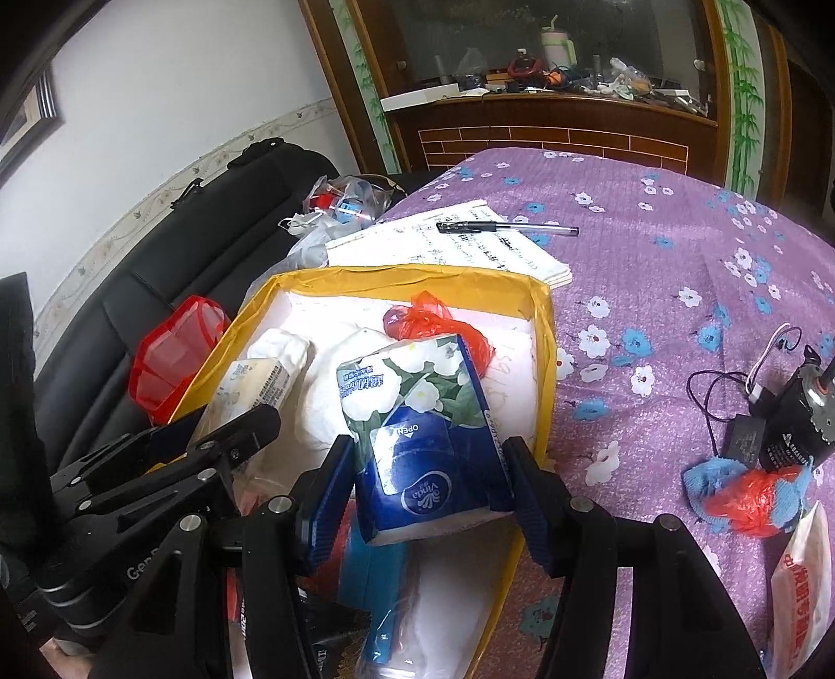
Is the blue Vinda tissue pack at (430, 460) down or up from the pen at (448, 227), going by the image?
Answer: down
If the gripper fingers can only open to 70mm, is the blue Vinda tissue pack at (430, 460) narrow enough to fit between them?
Answer: Yes.
Is the pen at (448, 227) a place that the blue Vinda tissue pack at (430, 460) reaches by moving closer to the camera or farther from the camera?
Answer: farther
